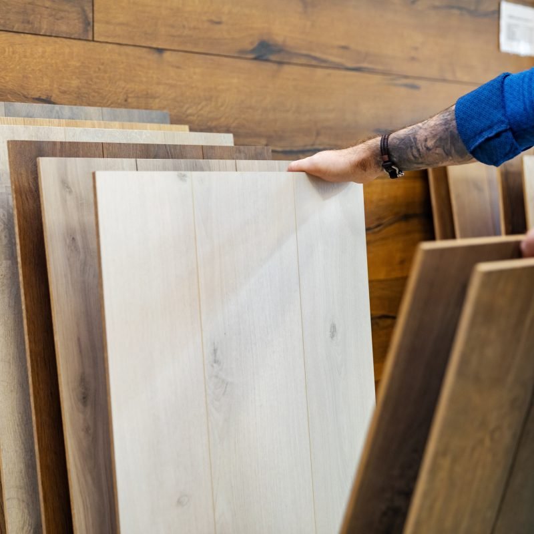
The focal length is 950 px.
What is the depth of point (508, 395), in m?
1.087
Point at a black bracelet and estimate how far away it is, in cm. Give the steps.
Location: (387, 159)
Edges: (381, 137), (395, 177)
Size in pixels = √((395 − 381)² + (177 − 137)²) = 42 px
Real size ≈ 7.0 cm
Distance = focal length × real size ÷ size in pixels = 950 × 7.0 ÷ 42 = 158.3 cm
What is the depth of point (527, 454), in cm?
112.3
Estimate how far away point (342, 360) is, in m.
1.511
